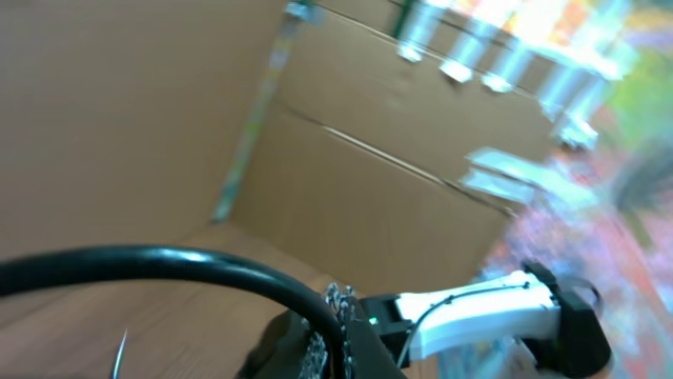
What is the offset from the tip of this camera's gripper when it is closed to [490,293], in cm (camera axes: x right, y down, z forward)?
(19.1, 9.4, 32.7)

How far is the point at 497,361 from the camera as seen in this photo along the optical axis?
3.488ft

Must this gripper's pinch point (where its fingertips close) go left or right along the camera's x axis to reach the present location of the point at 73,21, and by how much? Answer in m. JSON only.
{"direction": "left", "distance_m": 0.363}

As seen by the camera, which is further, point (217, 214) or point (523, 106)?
point (217, 214)

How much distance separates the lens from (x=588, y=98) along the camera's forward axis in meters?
0.864

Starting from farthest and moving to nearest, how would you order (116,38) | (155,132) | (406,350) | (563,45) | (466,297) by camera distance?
(563,45)
(155,132)
(116,38)
(466,297)
(406,350)

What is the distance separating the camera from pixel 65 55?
0.477 m

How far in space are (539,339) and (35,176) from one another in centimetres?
74.6

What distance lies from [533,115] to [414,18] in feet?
1.348

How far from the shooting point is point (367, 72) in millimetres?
985

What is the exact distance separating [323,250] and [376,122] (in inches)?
17.59

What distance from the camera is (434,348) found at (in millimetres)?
395

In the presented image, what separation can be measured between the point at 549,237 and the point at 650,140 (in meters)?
0.338

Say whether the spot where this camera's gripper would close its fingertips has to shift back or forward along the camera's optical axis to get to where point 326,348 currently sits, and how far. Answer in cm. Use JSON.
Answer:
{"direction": "back", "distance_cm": 2.4}

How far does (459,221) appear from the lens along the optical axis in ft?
3.290

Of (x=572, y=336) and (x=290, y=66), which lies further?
(x=290, y=66)

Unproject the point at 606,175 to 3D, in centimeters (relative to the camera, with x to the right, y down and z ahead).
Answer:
(71.0, -3.9, 89.3)

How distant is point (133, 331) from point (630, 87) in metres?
1.256

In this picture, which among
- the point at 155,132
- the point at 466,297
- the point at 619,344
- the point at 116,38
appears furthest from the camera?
the point at 619,344

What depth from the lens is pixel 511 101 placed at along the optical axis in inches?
35.74

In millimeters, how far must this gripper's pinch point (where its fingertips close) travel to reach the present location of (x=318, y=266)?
1081

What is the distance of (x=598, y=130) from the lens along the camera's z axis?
876mm

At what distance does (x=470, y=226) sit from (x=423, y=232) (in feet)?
0.447

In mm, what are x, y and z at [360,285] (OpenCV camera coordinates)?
(74, 314, 1126)

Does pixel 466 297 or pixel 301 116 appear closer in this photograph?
pixel 466 297

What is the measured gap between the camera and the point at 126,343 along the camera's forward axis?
629 mm

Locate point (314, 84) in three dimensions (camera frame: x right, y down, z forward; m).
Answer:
(-0.068, -0.318, 1.031)
